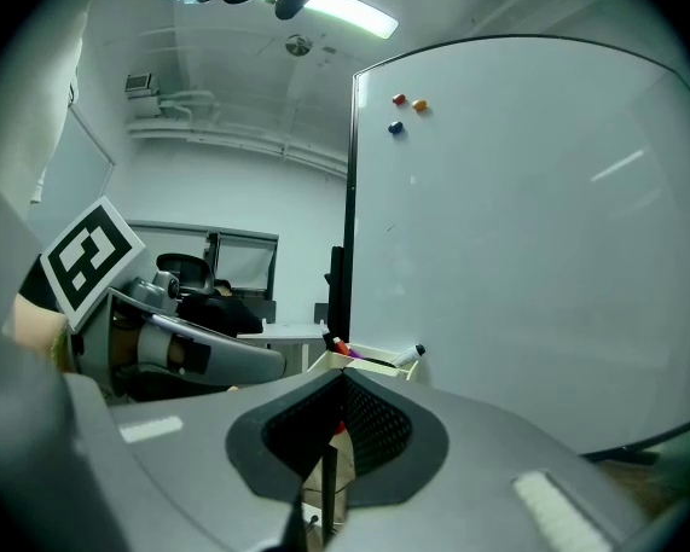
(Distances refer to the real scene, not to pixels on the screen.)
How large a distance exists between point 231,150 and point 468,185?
9.223 ft

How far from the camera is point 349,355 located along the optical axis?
0.247 m

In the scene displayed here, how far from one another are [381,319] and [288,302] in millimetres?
2105

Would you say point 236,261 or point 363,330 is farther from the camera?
point 236,261

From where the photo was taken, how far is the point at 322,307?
209.3cm

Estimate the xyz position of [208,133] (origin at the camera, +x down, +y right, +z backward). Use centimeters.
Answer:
(-179.3, -169.8, -161.1)

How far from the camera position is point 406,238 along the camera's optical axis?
259 millimetres

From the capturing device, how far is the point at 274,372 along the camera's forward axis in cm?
12.6

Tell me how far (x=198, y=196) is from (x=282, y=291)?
63.21 inches

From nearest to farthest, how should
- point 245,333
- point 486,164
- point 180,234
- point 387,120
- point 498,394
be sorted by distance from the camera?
point 498,394
point 486,164
point 387,120
point 245,333
point 180,234

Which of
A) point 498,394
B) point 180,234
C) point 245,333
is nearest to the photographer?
point 498,394

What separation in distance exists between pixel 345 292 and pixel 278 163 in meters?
2.536

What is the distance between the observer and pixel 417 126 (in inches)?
10.50

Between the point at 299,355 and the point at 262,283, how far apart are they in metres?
1.140

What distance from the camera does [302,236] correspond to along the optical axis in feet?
7.487

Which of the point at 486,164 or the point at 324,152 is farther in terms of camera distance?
the point at 324,152

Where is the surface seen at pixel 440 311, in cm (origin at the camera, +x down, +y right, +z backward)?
(4.5, 12.4, -21.8)

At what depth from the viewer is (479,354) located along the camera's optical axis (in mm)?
183

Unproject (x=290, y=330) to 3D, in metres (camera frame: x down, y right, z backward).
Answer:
(0.533, -0.535, -1.706)

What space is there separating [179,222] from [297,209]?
4.925 feet

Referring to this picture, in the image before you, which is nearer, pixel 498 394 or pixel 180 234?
pixel 498 394

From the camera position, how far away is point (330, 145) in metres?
2.066

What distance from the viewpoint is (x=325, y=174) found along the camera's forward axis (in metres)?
2.371
